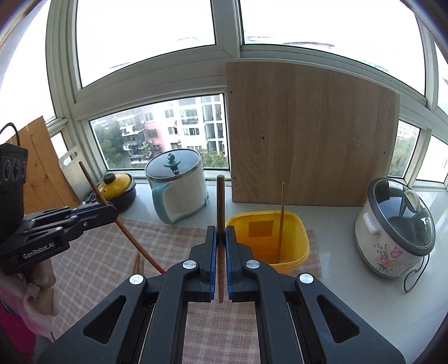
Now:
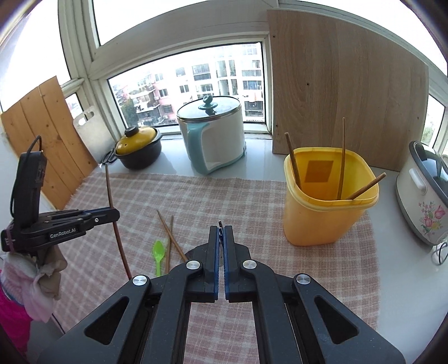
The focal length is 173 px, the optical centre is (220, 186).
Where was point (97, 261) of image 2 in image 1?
[84, 291]
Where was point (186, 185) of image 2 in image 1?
[155, 232]
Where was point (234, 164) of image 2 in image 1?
[197, 213]
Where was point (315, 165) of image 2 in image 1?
[256, 225]
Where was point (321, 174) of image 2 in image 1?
[263, 231]
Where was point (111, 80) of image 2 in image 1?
[92, 122]
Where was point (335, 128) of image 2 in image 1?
[291, 176]
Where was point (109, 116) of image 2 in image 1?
[91, 157]
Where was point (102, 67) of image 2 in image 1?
[84, 110]
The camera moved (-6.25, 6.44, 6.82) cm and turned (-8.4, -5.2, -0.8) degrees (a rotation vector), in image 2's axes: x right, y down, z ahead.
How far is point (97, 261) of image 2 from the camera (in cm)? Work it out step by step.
In image 1: (84, 291)
Lens distortion: too large to triangulate
Depth by eye ≈ 29.6 cm
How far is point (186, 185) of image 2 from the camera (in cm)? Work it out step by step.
In image 1: (155, 232)
Lens distortion: too large to triangulate
Depth by eye ≈ 42.8 cm
